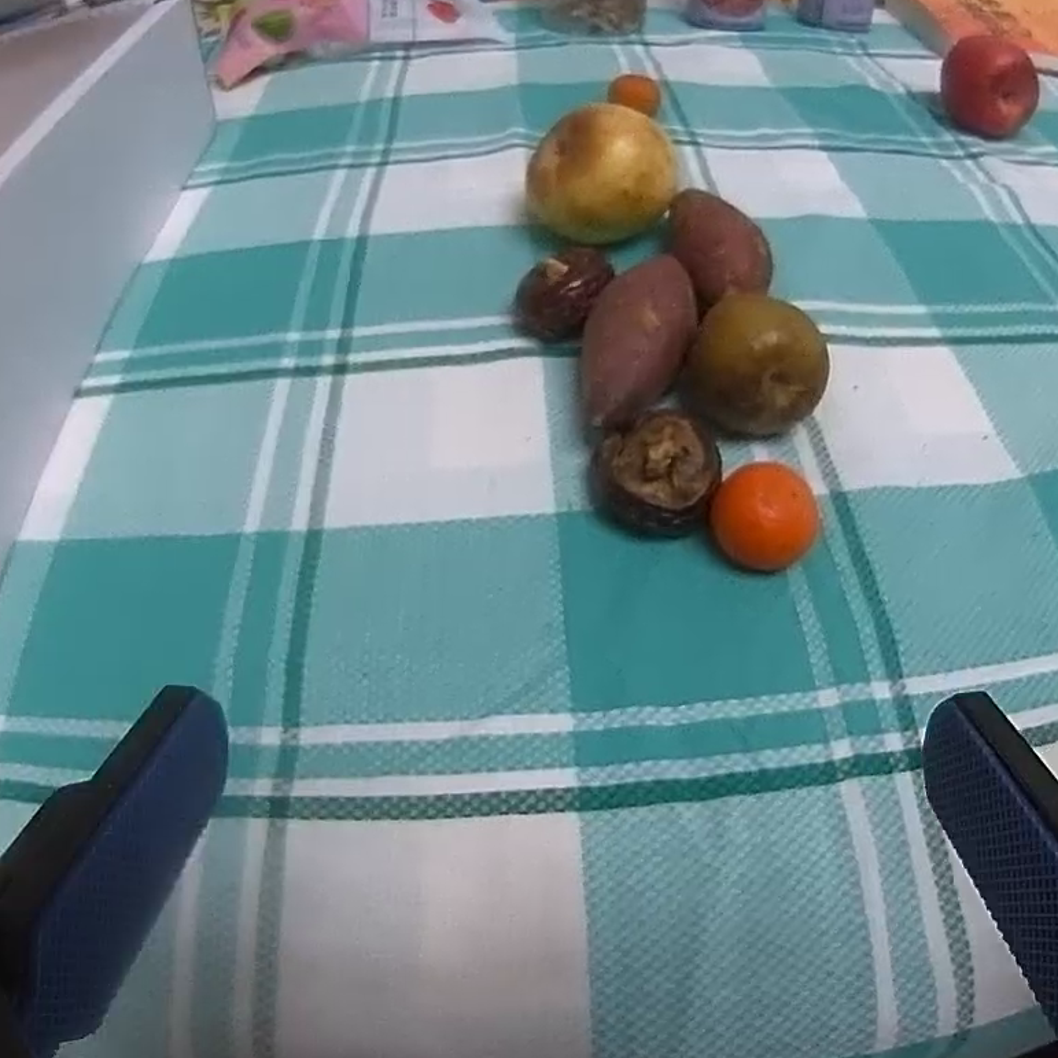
**Determine the bigger item in real life: the brown-green fruit at (759, 367) or the small orange at (767, 508).**
The brown-green fruit.

**To be centred horizontally in the shot, must the small orange at (767, 508) move to the right or to the left?**
Left.

**For grasp planning: is the width of the dark brown round fruit at (652, 478) more than 2.3 inches? (Y/N)**
N.

